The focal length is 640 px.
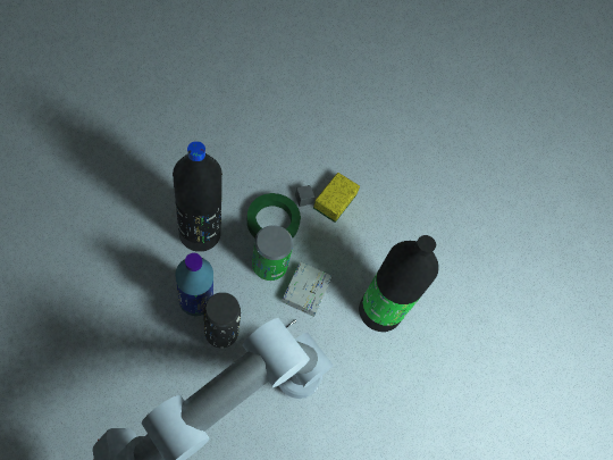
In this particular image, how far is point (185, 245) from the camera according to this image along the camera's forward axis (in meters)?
1.298

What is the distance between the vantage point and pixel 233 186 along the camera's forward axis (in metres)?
1.383

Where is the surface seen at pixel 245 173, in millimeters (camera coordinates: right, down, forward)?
(-135, -126, 1403)

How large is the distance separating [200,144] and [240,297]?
13.95 inches

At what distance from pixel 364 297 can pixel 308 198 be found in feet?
0.831

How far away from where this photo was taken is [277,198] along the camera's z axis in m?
1.356

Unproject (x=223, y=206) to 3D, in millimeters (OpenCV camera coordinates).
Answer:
(-180, -51, 1358)

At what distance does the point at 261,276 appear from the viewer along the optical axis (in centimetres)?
127.9

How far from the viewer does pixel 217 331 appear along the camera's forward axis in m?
1.121

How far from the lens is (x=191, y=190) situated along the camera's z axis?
3.580 ft

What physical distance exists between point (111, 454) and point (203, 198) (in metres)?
0.449

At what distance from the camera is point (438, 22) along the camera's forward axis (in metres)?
1.686

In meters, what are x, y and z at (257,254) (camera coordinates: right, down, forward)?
(-0.095, 0.048, 1.217)

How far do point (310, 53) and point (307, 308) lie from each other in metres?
0.678

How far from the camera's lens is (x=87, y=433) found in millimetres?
1111

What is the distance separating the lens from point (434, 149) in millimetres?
1497
